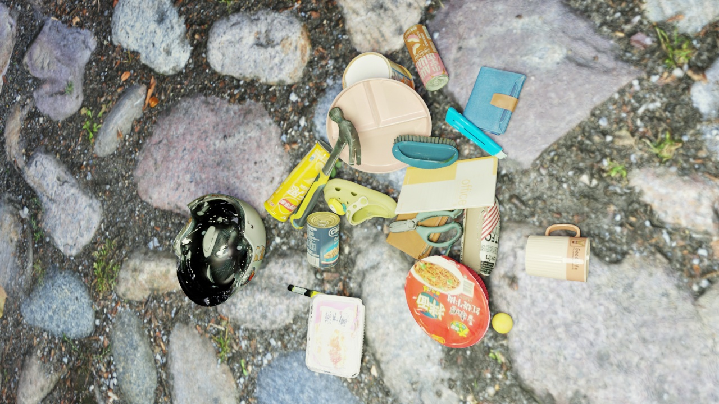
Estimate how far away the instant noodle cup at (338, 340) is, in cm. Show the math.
Edge pixels: (334, 295), (334, 375)
Real size parallel to the image plane ≈ 18.3 cm
Apparent size = 375 - 295 = 80 px
Focal length ≈ 520 px
Depth = focal length * real size / apparent size = 520 * 18.3 / 80 = 119.0 cm
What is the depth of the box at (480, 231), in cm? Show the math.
Edge pixels: (495, 197), (488, 275)
Real size parallel to the image plane ≈ 16.0 cm
Apparent size = sqrt((495 - 488)^2 + (275 - 197)^2) = 78 px
Depth = focal length * real size / apparent size = 520 * 16.0 / 78 = 106.7 cm
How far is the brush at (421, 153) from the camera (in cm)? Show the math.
Edge pixels: (392, 149), (458, 155)
Real size parallel to the image plane ≈ 14.3 cm
Apparent size = sqrt((458 - 392)^2 + (155 - 149)^2) = 66 px
Depth = focal length * real size / apparent size = 520 * 14.3 / 66 = 112.7 cm
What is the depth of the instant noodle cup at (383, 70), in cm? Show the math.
Edge pixels: (341, 79), (413, 79)
Real size parallel to the image plane ≈ 16.4 cm
Apparent size = 413 - 341 = 72 px
Depth = focal length * real size / apparent size = 520 * 16.4 / 72 = 118.4 cm
